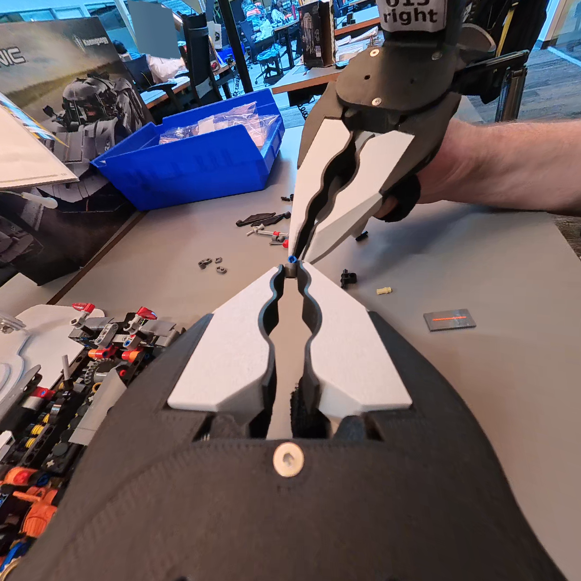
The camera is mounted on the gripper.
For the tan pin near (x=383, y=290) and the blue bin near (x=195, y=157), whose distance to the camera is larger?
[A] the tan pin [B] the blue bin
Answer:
B
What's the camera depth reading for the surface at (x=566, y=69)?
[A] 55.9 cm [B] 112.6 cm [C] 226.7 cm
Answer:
C
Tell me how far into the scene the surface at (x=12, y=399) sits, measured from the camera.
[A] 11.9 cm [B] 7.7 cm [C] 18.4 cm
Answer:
C
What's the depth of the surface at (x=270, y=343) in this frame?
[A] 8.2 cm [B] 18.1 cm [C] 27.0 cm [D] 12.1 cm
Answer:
A
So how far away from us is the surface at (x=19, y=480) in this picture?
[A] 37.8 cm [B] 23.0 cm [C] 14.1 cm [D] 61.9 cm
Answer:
C
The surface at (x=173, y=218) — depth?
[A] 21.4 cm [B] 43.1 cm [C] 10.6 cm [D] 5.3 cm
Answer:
B
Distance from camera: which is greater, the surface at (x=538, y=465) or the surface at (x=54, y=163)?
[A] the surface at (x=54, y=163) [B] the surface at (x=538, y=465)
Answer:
A
